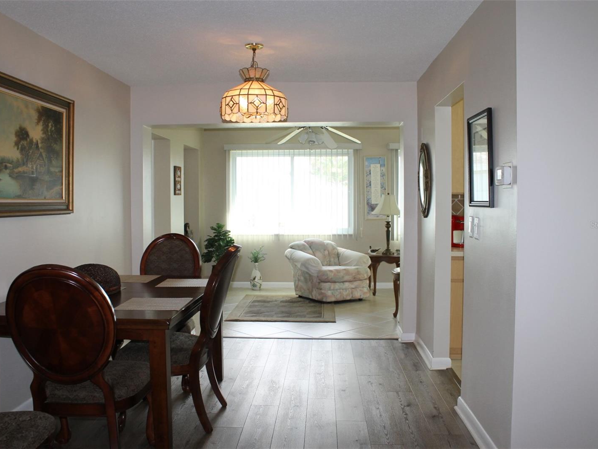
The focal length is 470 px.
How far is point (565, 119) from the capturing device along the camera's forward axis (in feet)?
6.98

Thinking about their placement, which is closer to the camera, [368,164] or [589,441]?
[589,441]

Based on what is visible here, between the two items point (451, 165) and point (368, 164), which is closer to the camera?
point (451, 165)

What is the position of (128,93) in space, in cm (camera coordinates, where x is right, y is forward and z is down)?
(-163, 445, -125)

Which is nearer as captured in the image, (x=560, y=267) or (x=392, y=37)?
(x=560, y=267)

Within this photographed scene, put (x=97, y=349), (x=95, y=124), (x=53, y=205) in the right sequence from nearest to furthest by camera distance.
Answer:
1. (x=97, y=349)
2. (x=53, y=205)
3. (x=95, y=124)

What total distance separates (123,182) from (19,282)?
2570 mm

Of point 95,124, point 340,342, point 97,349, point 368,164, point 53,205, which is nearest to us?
point 97,349

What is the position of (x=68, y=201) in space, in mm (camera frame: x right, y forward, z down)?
(-1653, 3352, -165)

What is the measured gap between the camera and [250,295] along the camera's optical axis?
677cm

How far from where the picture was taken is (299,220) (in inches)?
292

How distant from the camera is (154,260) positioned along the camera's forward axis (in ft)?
12.0

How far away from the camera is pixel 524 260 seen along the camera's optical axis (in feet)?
7.05

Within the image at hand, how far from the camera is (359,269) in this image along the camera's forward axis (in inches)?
252

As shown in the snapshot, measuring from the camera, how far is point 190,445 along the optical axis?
253 centimetres

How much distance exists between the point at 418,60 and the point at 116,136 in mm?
2672

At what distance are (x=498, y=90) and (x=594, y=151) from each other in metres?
0.53

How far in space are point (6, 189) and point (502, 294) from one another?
9.15 ft

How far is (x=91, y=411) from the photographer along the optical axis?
2.13m

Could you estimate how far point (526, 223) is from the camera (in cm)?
214

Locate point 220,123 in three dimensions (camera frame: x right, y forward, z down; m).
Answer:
(-0.75, 4.45, -0.96)

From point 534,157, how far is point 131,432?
8.39ft

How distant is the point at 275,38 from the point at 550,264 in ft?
7.18
